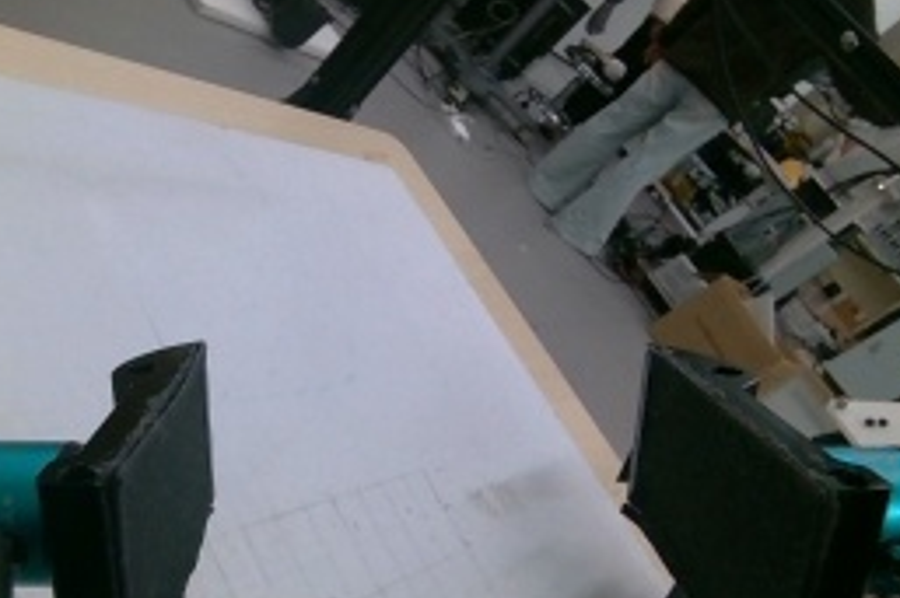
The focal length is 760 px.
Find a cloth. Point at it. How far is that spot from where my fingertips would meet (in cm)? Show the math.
Where the fingertips would meet: pixel (415, 414), depth ≈ 11.4 cm
Cloth: pixel (646, 120), depth ≈ 296.5 cm
Ahead = object depth - fingertip depth = 296.5 - 11.4 = 285.1 cm
Right of the fingertips ≈ 114.6 cm
Down from the fingertips ≈ -96.2 cm
Total distance = sqrt(ahead^2 + right^2 + down^2) = sqrt(285.1^2 + 114.6^2 + (-96.2)^2) = 322.0 cm
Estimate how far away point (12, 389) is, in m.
0.284
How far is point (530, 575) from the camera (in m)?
0.438
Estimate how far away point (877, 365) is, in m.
4.583
